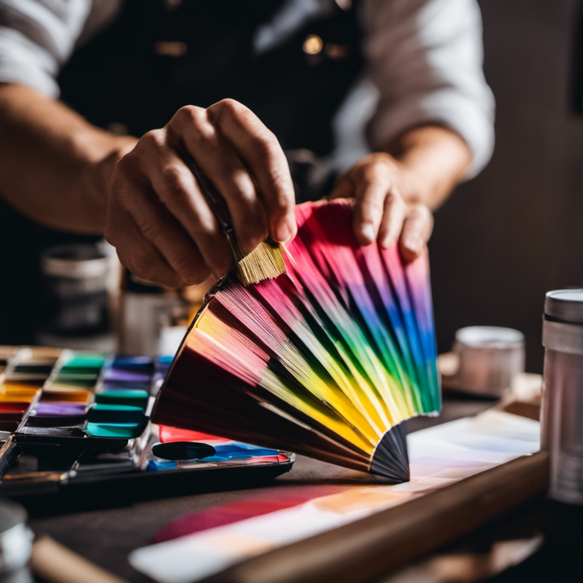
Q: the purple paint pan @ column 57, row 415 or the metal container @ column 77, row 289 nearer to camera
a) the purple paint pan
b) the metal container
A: a
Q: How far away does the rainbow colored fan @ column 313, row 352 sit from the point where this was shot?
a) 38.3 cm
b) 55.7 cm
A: b
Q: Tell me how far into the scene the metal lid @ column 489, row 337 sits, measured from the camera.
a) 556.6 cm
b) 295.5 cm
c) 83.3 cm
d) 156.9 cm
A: c
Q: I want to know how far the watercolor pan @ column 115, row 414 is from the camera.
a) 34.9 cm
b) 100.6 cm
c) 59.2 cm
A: c
